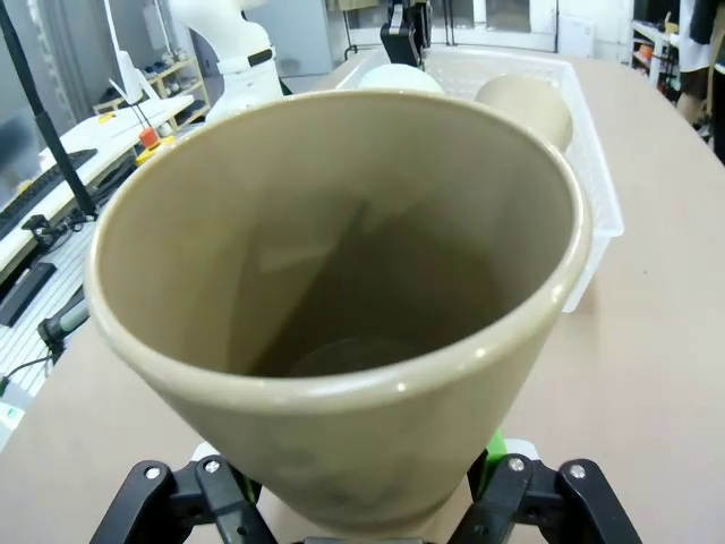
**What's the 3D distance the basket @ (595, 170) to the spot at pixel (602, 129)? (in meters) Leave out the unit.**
0.266

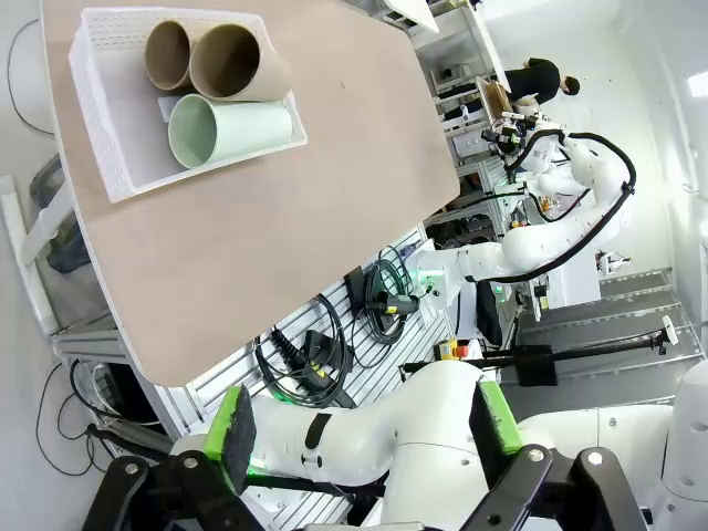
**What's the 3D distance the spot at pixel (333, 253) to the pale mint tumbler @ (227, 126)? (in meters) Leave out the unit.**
0.318

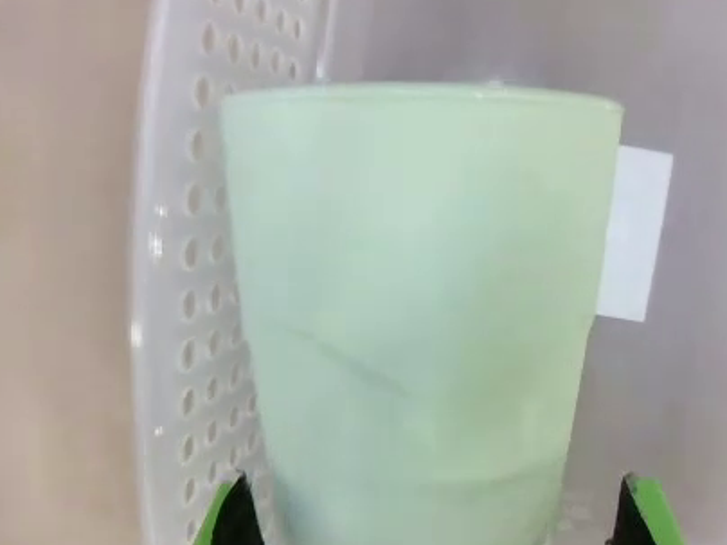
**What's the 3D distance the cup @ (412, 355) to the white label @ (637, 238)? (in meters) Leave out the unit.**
0.114

